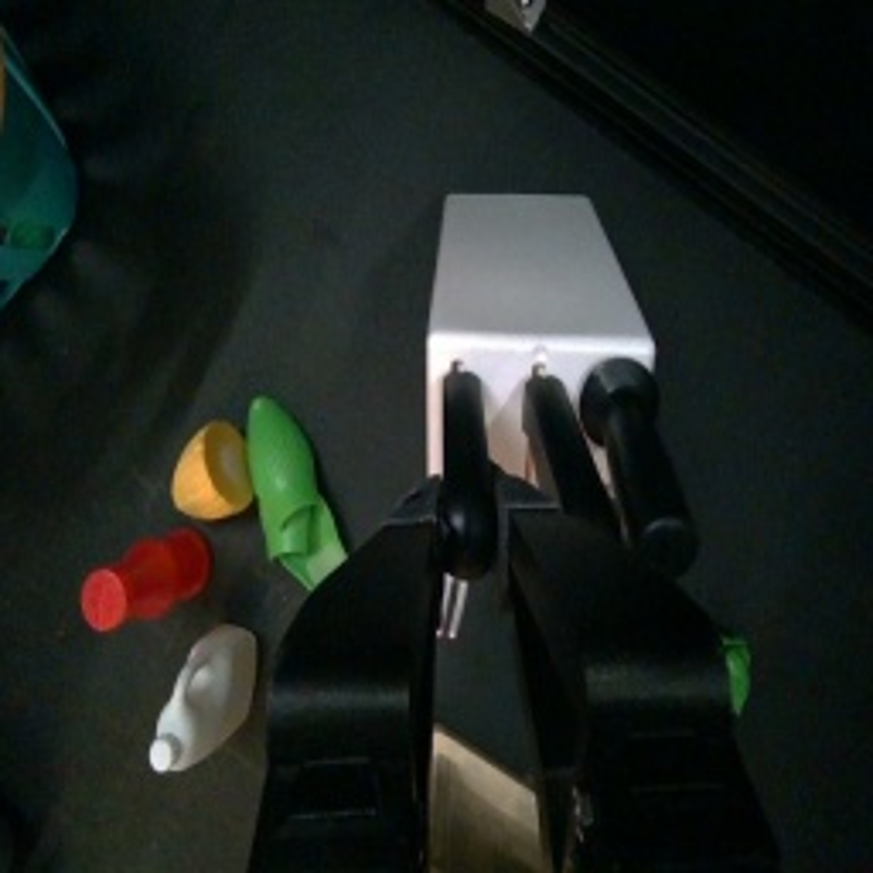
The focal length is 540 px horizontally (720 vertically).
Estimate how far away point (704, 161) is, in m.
0.280
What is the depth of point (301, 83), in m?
0.319
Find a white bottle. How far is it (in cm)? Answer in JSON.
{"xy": [213, 690], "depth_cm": 26.6}
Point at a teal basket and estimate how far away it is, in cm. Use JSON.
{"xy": [39, 175], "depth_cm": 27.5}
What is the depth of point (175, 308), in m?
0.321
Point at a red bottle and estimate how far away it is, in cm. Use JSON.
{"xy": [151, 578], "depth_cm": 26.0}
